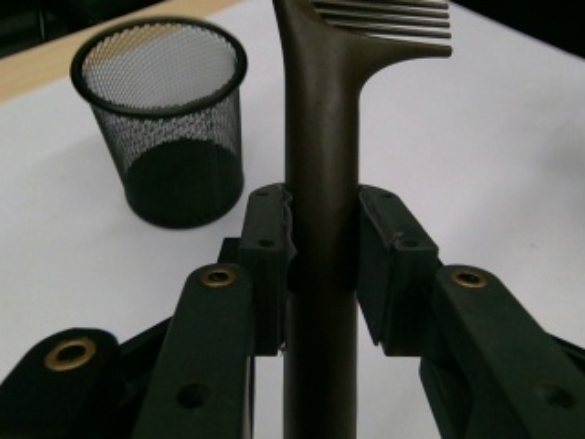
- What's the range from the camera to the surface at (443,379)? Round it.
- around 3 inches
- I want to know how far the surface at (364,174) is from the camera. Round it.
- around 12 inches
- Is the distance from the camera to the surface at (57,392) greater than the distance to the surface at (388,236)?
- no
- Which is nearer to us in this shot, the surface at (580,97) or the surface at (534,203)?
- the surface at (534,203)
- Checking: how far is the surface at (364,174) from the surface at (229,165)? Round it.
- around 4 inches
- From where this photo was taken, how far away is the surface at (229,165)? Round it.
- around 10 inches
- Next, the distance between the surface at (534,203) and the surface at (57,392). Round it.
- around 13 inches
